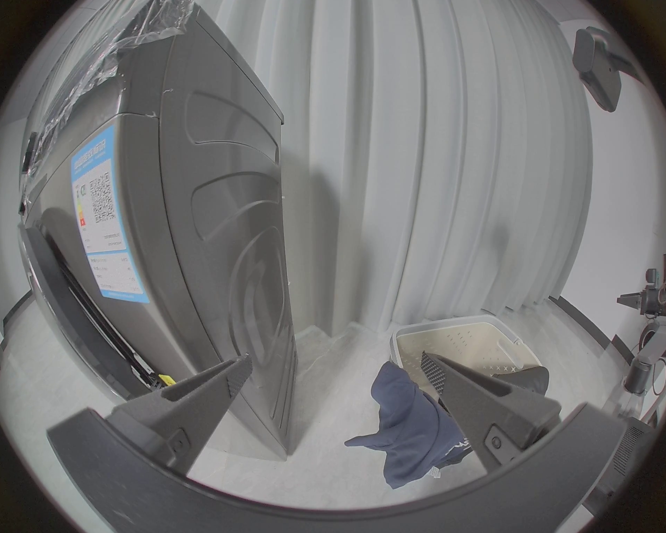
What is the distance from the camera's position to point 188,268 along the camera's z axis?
0.115 m

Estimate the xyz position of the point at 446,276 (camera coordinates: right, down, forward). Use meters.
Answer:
(0.545, 0.051, 0.782)

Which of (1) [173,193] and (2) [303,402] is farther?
(2) [303,402]

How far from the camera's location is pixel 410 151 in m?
0.497

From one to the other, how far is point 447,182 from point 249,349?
749mm

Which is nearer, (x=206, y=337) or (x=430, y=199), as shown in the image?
(x=206, y=337)

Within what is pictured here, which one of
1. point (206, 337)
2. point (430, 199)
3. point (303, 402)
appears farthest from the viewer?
point (430, 199)

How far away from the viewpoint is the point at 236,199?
190 mm

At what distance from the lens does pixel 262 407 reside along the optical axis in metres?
0.247

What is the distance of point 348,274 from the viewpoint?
0.711 meters

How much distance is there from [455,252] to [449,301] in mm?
252

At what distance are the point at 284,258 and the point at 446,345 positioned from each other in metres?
0.538

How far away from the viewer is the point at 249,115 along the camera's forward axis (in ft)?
0.609

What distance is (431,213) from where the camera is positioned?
0.628 meters

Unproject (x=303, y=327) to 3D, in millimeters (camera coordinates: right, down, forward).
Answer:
(-140, 294, 839)

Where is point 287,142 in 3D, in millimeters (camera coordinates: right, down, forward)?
(-138, -380, 479)

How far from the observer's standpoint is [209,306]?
0.142 metres

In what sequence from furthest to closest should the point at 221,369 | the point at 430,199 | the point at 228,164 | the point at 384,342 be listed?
1. the point at 384,342
2. the point at 430,199
3. the point at 228,164
4. the point at 221,369

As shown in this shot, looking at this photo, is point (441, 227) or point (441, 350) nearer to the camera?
point (441, 350)

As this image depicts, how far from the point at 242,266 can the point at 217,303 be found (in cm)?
6.9

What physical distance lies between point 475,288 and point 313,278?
0.845 m

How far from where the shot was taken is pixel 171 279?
0.317 feet

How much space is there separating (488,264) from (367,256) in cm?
64.3
